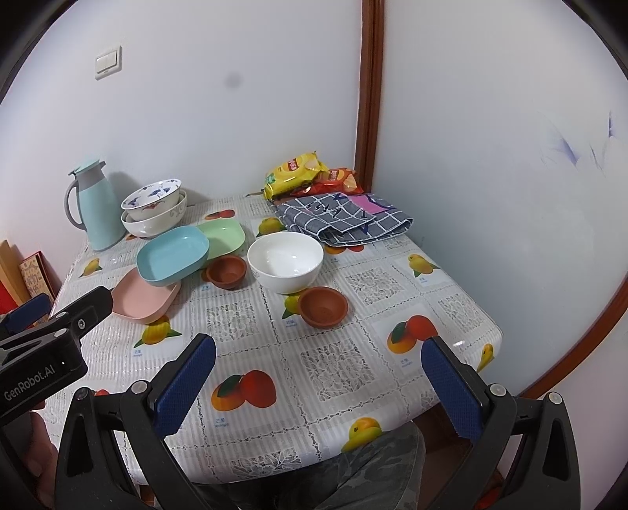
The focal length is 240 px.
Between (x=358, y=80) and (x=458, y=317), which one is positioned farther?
(x=358, y=80)

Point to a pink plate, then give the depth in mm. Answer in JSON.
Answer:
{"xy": [146, 297], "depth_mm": 353}

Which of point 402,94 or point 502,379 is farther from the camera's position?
point 402,94

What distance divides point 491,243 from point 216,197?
0.77m

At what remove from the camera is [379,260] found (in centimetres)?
46.5

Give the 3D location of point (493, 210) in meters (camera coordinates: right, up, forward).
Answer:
(0.374, 0.121, 0.408)

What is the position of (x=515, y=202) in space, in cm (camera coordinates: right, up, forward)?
(39.2, 13.0, 35.0)

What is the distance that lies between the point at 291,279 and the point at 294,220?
0.618 ft

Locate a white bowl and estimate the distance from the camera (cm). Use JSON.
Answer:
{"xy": [285, 260], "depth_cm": 43.2}

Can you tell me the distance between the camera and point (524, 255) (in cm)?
35.6

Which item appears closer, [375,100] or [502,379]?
[502,379]

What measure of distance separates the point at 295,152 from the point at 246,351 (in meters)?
0.63

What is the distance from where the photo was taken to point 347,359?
30.4cm

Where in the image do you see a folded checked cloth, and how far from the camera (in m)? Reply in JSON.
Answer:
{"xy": [345, 220], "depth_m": 0.526}

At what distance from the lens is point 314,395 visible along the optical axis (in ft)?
0.86

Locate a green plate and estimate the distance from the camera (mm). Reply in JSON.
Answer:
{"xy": [226, 234], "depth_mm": 506}

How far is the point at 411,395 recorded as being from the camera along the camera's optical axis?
0.854 feet

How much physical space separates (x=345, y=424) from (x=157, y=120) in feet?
2.62

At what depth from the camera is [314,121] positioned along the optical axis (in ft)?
2.19

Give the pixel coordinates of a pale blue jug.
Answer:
(94, 206)

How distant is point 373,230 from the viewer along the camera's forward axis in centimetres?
51.8

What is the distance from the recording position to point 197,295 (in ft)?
1.23

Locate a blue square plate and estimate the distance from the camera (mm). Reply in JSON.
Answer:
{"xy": [173, 254], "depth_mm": 405}
